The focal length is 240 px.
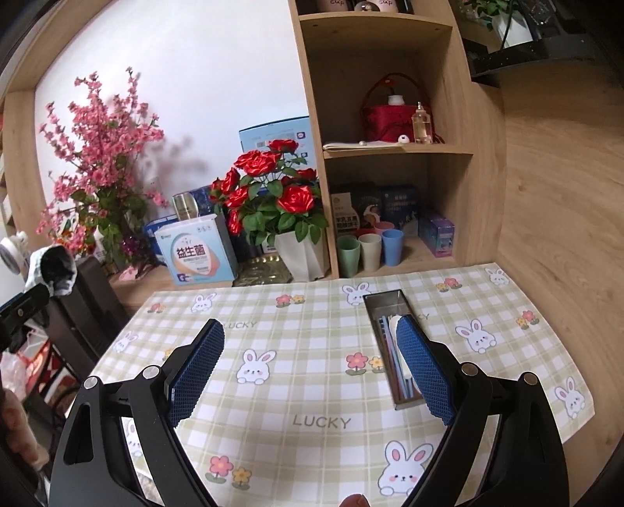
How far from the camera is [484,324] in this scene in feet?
1.392

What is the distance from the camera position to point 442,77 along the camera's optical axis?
490 millimetres

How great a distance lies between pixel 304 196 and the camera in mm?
539

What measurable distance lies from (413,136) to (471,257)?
1.335ft

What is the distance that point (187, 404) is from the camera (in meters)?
0.070

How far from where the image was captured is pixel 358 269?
75.9 cm

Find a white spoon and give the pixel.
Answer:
[395, 322]

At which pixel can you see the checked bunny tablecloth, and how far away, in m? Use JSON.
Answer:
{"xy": [312, 390], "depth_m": 0.388}

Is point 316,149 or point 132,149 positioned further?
point 132,149

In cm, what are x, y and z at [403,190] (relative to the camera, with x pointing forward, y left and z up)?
(82.9, -36.0, 25.7)

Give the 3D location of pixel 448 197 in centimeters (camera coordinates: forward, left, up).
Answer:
(70.1, -47.7, 20.9)

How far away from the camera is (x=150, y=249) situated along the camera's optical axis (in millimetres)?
1038

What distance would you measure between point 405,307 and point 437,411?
1.564ft

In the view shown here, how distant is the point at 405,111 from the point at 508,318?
2.182 feet

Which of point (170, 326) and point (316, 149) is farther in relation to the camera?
point (170, 326)

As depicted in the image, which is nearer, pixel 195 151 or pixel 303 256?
pixel 303 256

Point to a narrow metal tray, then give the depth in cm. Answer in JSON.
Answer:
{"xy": [384, 302], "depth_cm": 55.1}

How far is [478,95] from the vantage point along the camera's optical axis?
0.404m

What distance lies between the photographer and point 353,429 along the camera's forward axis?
0.306 metres

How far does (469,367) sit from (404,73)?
0.968m
